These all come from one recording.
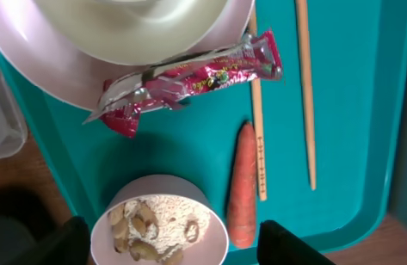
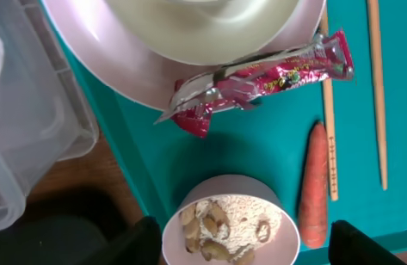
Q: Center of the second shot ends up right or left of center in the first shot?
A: Left.
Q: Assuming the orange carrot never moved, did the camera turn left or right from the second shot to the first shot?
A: Right.
